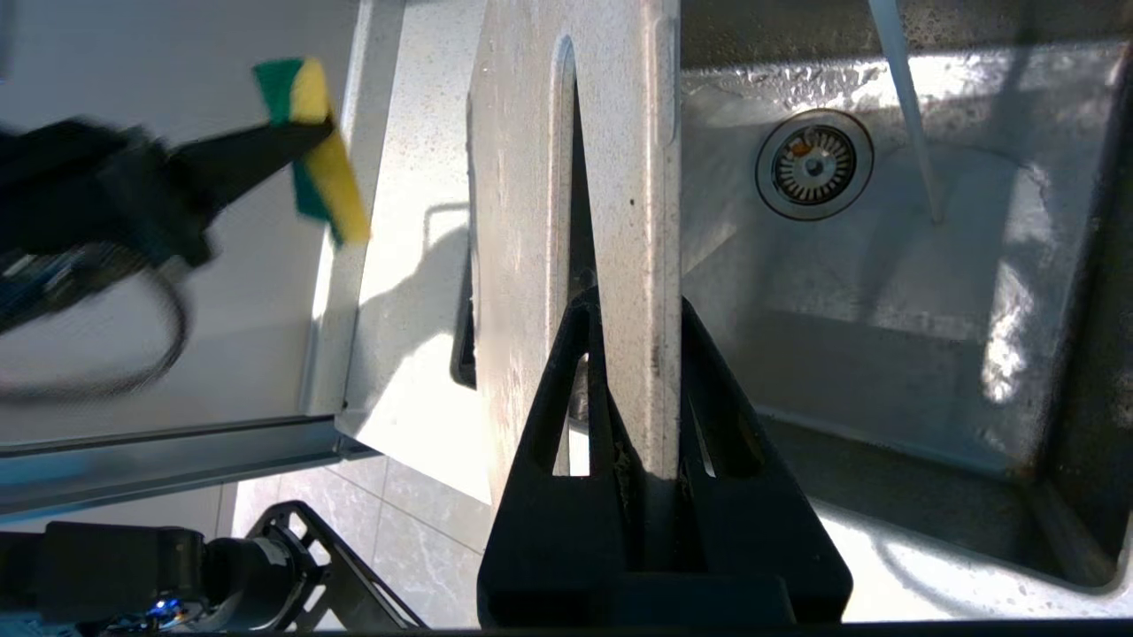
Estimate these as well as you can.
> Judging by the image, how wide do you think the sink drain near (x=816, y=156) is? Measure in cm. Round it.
11 centimeters.
